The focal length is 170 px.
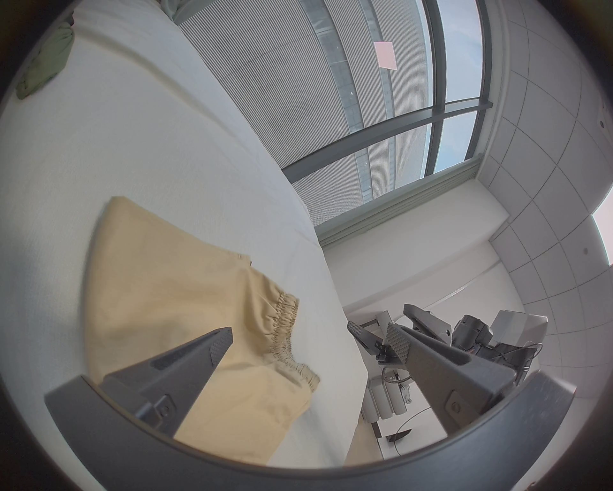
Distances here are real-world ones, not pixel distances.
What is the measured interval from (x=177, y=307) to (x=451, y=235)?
244.5cm

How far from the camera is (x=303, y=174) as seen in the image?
128.6 centimetres

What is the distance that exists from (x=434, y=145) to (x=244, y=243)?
86.27 inches

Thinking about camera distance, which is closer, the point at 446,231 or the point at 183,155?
the point at 183,155

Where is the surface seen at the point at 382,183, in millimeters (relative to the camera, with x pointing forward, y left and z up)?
(1678, -838, 701)

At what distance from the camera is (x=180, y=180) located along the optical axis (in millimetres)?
192

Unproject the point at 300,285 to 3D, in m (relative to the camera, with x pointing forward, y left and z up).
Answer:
(0.483, 0.017, -0.117)

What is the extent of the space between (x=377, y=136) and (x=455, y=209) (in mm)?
1567

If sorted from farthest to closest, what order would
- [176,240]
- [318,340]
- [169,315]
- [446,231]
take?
[446,231] → [318,340] → [176,240] → [169,315]

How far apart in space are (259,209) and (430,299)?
265.5cm

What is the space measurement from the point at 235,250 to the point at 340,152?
126.5 cm

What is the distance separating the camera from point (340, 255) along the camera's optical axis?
2.069m

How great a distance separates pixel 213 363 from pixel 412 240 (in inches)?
86.85

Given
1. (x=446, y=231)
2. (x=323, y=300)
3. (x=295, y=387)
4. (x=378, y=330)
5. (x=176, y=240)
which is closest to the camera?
(x=176, y=240)

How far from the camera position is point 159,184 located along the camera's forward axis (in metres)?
0.154

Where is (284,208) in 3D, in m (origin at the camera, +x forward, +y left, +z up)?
(0.698, 0.095, 0.159)

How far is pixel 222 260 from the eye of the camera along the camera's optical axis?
0.171 metres

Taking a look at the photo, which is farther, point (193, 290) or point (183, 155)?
point (183, 155)

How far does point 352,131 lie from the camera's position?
119.1 cm

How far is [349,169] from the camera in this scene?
55.58 inches

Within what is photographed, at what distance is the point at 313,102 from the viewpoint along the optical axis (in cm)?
92.7

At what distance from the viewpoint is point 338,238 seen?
1982 mm

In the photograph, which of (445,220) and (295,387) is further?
(445,220)
